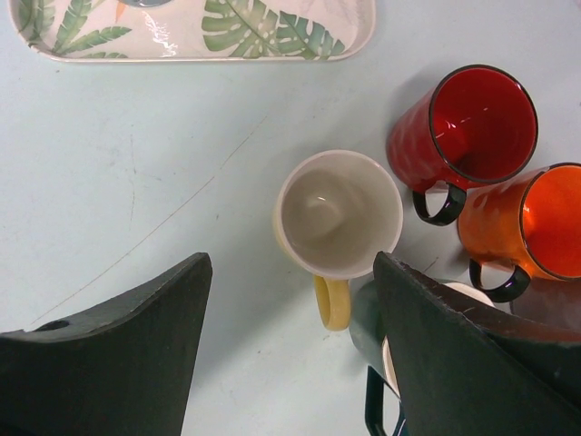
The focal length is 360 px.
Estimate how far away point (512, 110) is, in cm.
27.3
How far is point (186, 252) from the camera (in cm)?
30.3
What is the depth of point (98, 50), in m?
0.301
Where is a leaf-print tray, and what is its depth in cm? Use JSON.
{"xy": [73, 31], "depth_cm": 29.9}
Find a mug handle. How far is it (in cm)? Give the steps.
Position in the image: (333, 295)
Endpoints: (331, 278), (335, 330)
Span in the image = √((335 − 331)² + (330 − 278)²) = 52 px
Real span ≈ 3.4 cm
Distance from the camera = focal length × real span / span in the image = 360 × 3.4 / 52 = 23.5 cm
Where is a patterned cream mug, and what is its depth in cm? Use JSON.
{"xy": [338, 215], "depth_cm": 31.4}
